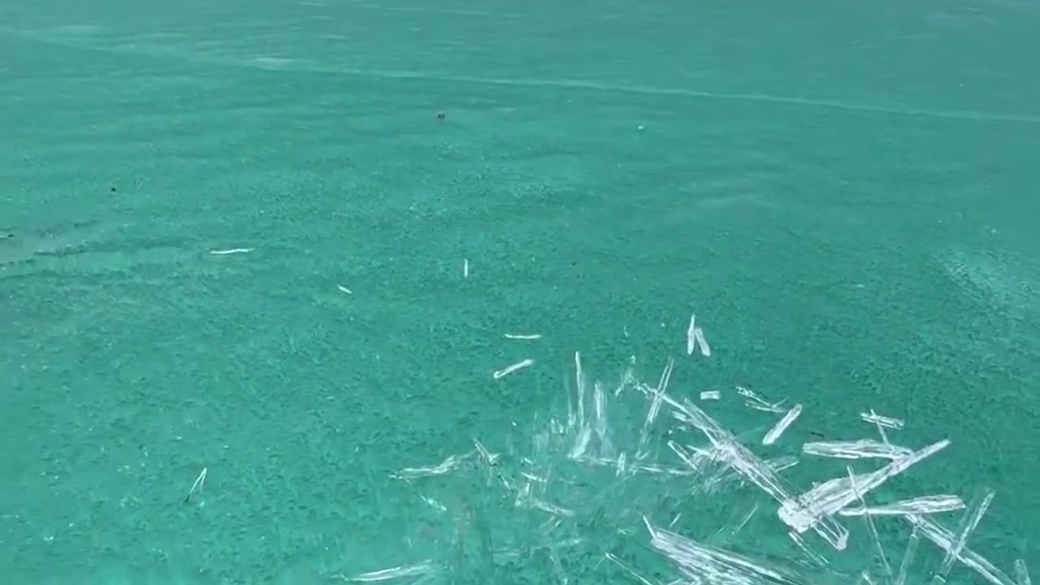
Q1. How far away from the viewer does the thin ice crystal @ (x=757, y=471) sit? Give it in m. No need to be exact. Leave out the unit.
A1. 1.7

Q2. Based on this photo, what's the distance between the spot at pixel (x=214, y=465) and the thin ice crystal @ (x=757, y=471)? Give it in m. No need to be exact. Leave out the unit.
A2. 0.6

Q3. Camera-to-spot at pixel (x=697, y=379) range? Give it in m. No need to be exact. Leave out the unit.
A3. 1.8

Q4. Depth of the spot at pixel (x=33, y=136) from the viewer? Give it in m. No need to be exact. Leave out the unit.
A4. 2.3

Q5. How far away does the spot at pixel (x=441, y=485) sit from the point where this was shot? Give it in m. No need to be exact. Leave out the unit.
A5. 1.7

Q6. Estimate the true distance between the spot at pixel (x=33, y=136) and the spot at pixel (x=697, y=379). Give it in m. No need to be exact. Leave out the unit.
A6. 1.0

Q7. I'd like the distance from the camera to the spot at pixel (x=214, y=465). Give it in m. No need to be exact. Leave out the unit.
A7. 1.7

